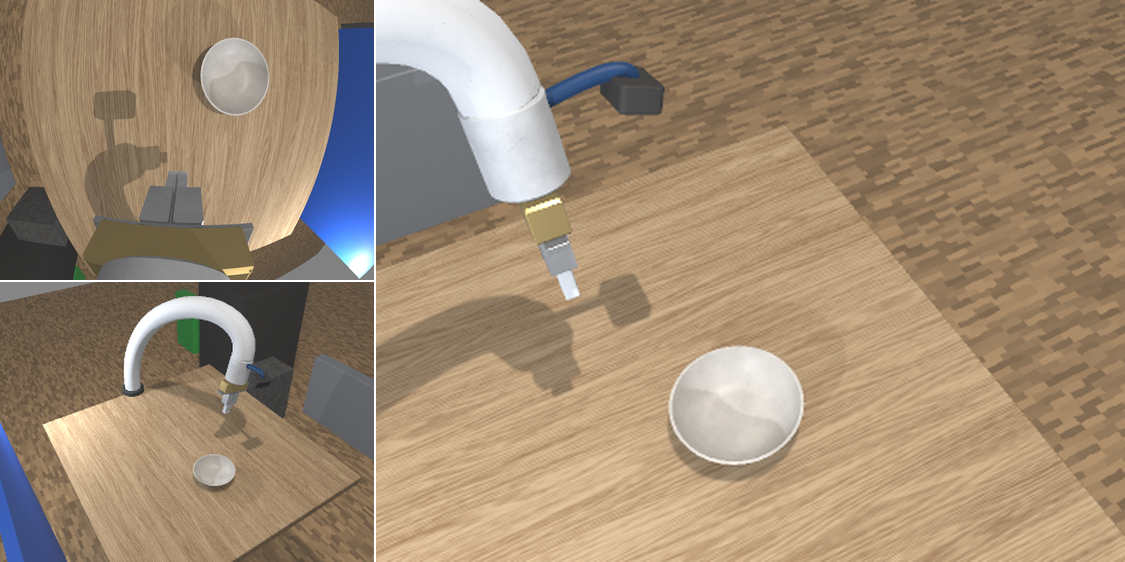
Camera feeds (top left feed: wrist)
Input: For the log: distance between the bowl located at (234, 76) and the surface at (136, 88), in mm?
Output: 170 millimeters
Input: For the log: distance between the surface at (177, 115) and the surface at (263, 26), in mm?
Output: 245 millimeters
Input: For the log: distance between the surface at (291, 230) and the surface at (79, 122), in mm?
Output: 777 millimeters
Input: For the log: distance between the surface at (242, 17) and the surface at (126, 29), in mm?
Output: 206 millimeters
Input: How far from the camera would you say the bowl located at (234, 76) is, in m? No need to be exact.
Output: 0.29 meters
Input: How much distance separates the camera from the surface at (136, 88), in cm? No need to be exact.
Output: 26 centimeters
